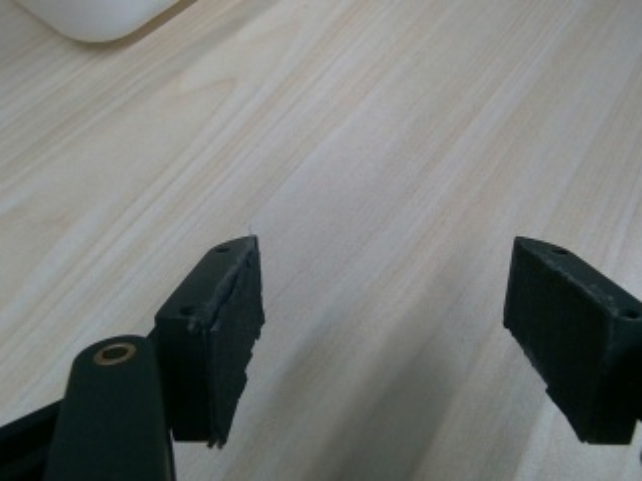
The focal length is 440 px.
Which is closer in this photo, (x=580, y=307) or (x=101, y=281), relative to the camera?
(x=580, y=307)

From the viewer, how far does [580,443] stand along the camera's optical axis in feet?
0.367

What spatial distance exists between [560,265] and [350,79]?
0.402 feet

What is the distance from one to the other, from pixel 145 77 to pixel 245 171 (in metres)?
0.065

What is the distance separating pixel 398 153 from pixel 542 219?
0.055 metres

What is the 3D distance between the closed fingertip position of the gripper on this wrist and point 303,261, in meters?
0.035

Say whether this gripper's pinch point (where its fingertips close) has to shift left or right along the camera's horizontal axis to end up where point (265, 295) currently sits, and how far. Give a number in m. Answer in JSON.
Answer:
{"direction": "left", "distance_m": 0.033}

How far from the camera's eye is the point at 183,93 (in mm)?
175

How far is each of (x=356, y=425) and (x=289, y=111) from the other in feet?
0.374

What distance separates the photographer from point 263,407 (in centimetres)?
12.1

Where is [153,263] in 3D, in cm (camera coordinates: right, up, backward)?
(-5.3, -0.7, -14.3)

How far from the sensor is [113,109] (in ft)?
0.567

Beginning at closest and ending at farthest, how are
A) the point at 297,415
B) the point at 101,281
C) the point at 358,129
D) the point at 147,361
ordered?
the point at 147,361 < the point at 297,415 < the point at 101,281 < the point at 358,129

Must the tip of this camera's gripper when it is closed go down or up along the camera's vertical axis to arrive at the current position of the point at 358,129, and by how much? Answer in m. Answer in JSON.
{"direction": "up", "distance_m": 0.049}

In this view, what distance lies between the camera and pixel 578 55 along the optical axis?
0.174 meters

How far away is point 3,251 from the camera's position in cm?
14.8

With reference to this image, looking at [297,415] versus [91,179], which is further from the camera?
[91,179]

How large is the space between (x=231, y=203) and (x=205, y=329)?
89 millimetres

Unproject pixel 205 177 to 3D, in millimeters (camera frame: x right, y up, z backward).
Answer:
(-40, 22, -156)

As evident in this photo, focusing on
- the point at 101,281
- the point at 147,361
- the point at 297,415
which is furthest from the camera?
the point at 101,281

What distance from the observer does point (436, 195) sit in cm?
14.8

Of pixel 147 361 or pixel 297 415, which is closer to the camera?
pixel 147 361

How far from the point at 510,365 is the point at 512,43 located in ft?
0.444

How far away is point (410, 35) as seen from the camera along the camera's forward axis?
18.3 cm

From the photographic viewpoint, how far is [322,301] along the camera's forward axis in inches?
5.27

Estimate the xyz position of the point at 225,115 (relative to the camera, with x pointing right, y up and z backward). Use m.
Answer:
(-0.036, 0.048, -0.169)

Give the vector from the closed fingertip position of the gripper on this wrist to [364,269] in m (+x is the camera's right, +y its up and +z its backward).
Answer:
(-0.003, -0.002, -0.025)
